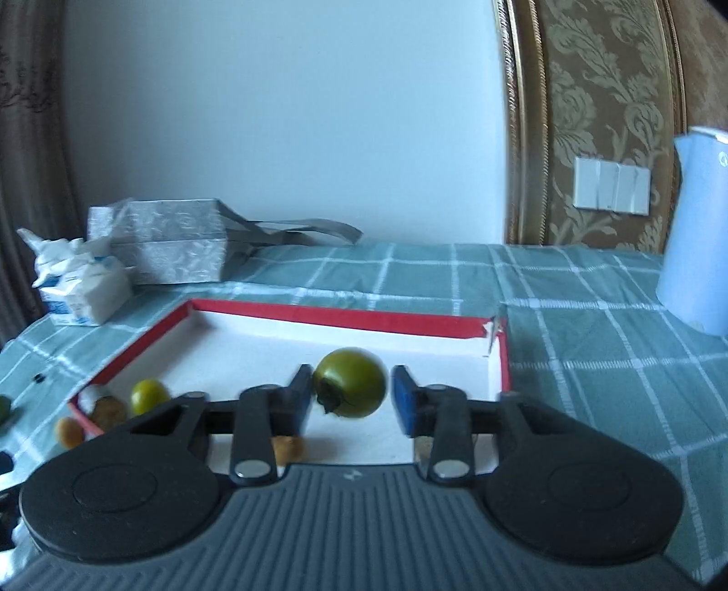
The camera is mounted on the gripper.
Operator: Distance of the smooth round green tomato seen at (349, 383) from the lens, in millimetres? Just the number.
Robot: 124
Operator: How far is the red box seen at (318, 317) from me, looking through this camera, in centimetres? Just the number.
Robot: 30.3
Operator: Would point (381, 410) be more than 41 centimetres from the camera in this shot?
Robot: No
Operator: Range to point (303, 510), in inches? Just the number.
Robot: 1.8
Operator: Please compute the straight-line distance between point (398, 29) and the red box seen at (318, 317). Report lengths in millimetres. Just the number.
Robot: 558
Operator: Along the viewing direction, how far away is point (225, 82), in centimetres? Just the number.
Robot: 60.5
